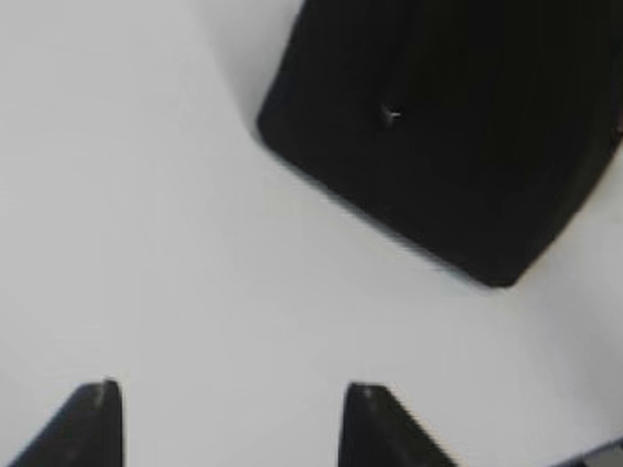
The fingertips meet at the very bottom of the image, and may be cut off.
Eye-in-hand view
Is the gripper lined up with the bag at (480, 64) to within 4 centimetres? no
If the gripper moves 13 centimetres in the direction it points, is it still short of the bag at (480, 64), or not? yes
